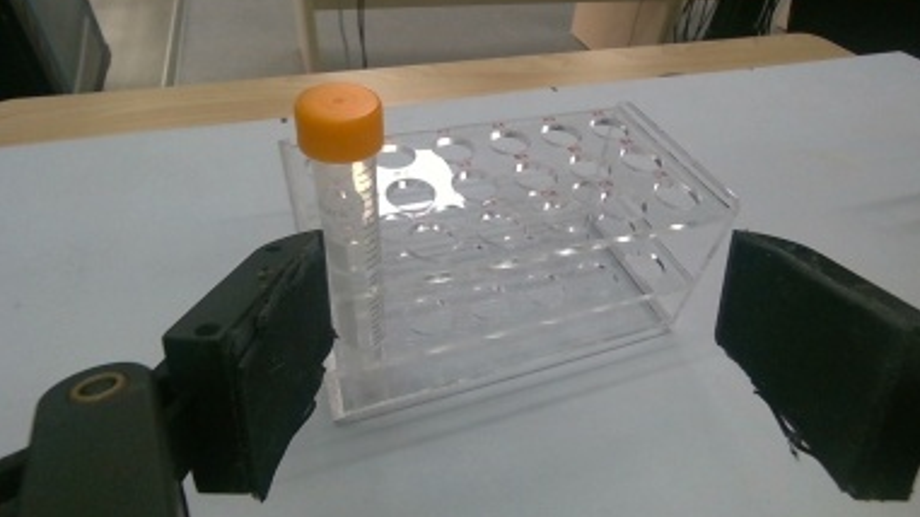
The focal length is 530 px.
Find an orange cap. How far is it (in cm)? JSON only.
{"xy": [336, 109], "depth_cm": 12.1}
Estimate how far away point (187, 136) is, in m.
0.319
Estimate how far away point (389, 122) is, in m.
0.348
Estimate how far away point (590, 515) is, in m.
0.177
